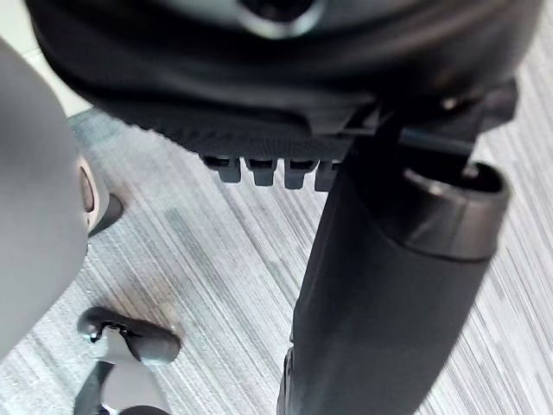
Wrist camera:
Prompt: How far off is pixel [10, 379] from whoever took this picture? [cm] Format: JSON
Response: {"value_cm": 47.0}

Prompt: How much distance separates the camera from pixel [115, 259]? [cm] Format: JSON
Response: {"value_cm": 52.5}

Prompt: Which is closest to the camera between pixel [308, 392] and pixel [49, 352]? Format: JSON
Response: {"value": "pixel [308, 392]"}

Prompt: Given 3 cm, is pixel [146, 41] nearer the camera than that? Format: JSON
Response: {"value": false}

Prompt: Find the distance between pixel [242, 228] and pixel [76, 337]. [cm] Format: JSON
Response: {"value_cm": 38.8}

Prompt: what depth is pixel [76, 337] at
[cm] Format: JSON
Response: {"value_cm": 50.3}

